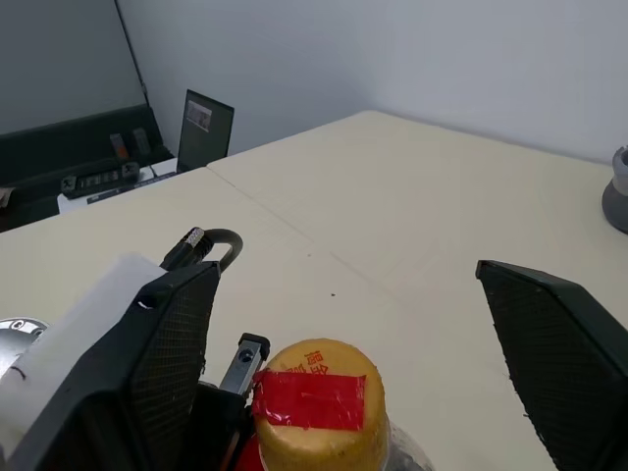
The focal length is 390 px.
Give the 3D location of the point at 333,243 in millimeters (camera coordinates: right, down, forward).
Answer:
(26, 10, 435)

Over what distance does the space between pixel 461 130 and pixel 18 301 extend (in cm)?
70.1

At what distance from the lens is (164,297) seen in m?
0.07

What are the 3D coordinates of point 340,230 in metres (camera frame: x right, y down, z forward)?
(0.036, -0.006, 0.458)

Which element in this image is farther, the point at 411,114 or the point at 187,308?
the point at 411,114

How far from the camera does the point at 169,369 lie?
70 mm

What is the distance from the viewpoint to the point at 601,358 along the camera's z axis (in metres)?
0.06

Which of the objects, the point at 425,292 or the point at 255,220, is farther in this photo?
the point at 255,220

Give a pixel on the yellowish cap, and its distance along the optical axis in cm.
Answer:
[314,407], 8.9 cm

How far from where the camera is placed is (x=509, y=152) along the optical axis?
59.1 centimetres

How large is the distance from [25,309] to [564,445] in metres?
0.48

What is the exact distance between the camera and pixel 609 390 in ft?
0.20

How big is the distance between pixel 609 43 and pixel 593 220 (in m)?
0.24

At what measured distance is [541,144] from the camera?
589mm

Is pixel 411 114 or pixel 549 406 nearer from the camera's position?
pixel 549 406

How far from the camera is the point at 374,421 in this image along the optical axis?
3.35 inches

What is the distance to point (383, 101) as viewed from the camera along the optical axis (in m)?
0.82

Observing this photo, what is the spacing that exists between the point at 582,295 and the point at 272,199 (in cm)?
49.1
